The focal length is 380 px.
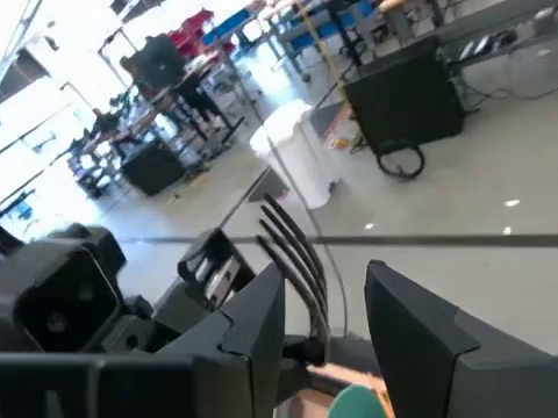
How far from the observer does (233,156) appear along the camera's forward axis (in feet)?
14.430

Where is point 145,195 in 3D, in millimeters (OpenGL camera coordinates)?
(-1777, 179, -5107)

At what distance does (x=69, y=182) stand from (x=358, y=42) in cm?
415.6

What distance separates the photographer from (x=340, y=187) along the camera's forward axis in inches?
101.74

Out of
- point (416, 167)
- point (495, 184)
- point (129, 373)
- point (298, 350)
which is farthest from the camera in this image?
point (416, 167)

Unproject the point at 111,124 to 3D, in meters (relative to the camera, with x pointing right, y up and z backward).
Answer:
(-2.208, 1.110, -5.032)

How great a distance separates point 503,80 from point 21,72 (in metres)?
5.269

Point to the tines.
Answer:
(295, 261)

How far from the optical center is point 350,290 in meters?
1.816

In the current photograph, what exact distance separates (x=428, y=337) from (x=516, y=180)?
78.98 inches

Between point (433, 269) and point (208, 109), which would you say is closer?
point (433, 269)

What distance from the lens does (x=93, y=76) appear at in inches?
199.35

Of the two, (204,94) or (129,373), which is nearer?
(129,373)

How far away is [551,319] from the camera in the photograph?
1202mm

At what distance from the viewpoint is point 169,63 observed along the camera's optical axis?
438.7 centimetres

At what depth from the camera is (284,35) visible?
15.014 feet

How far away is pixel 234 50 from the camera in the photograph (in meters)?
5.439

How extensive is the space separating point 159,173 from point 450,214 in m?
3.774
